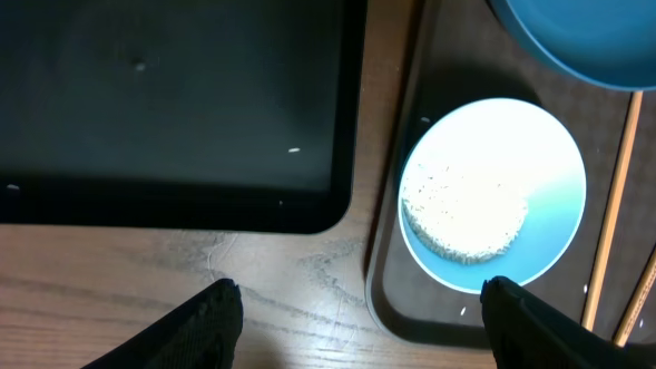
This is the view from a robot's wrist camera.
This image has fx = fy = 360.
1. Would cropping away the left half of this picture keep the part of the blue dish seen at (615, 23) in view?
Yes
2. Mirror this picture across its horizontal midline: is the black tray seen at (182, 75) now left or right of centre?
Left
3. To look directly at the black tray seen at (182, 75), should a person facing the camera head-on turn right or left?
Right
